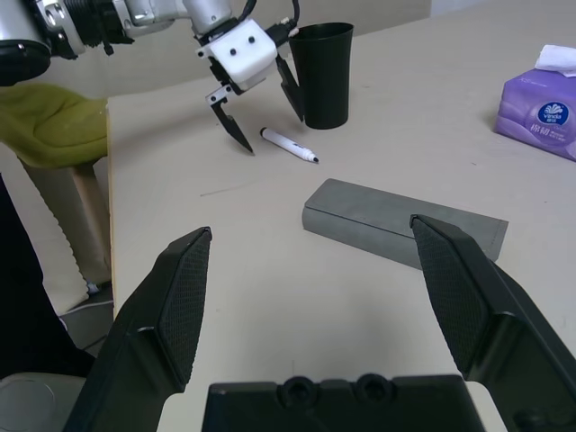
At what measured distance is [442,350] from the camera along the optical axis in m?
0.223

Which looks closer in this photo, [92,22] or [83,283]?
[92,22]

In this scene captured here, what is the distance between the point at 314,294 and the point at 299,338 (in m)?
0.039

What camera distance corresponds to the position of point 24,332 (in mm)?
654

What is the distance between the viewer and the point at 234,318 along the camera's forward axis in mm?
266

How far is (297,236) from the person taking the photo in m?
0.327

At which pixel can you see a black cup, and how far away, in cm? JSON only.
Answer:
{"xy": [321, 74], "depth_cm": 43.3}

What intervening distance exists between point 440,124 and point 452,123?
0.014m

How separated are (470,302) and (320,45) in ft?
1.273

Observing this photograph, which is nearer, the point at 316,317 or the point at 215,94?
the point at 316,317

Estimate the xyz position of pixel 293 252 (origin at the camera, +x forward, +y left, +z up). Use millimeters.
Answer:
(312, -10, -33)

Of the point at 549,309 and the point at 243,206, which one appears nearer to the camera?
the point at 549,309

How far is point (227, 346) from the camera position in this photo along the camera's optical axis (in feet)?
0.817

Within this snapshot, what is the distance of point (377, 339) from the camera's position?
0.771ft

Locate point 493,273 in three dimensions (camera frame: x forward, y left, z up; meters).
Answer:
(0.088, -0.053, -0.015)

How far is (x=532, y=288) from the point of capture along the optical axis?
0.812ft

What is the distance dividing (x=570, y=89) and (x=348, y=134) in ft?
0.754

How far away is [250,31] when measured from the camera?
1.055ft
